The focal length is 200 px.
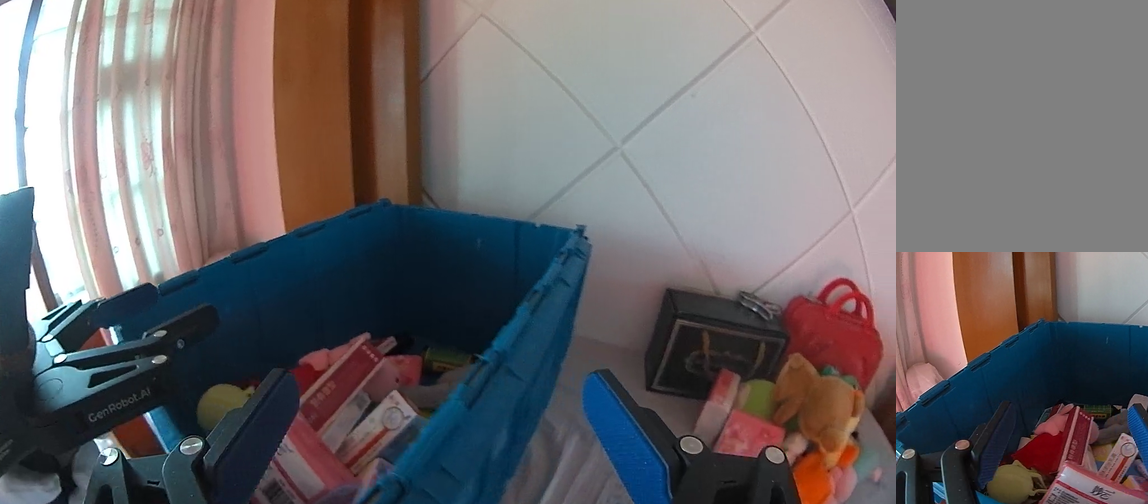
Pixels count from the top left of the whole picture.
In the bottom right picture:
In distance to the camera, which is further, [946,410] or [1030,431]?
[1030,431]

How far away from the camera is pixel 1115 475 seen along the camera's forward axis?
25.5 cm

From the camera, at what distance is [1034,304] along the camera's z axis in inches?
26.11

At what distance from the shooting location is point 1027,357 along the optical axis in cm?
51.8

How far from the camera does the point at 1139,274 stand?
1.730 feet

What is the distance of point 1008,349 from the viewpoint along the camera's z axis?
44.7 cm

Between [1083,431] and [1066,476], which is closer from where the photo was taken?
[1066,476]

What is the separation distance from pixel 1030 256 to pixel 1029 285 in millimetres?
107

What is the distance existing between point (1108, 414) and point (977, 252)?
0.727 m

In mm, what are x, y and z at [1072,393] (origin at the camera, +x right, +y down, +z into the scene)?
(176, 55, 684)

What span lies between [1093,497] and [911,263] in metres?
1.448

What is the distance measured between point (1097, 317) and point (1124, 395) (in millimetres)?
308

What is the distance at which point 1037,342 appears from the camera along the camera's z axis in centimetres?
56.3

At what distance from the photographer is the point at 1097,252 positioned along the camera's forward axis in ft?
1.830

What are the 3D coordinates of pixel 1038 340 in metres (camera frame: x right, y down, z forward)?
(0.048, -0.108, 0.566)

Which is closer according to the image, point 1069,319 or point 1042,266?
point 1042,266

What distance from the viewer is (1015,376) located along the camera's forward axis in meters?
0.476

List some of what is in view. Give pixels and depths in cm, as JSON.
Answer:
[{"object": "blue plastic crate", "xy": [1092, 367], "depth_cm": 60.8}, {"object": "yellow-green toy", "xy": [1012, 486], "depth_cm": 24.1}, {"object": "pink tissue pack", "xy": [1092, 499], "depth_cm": 17.2}]
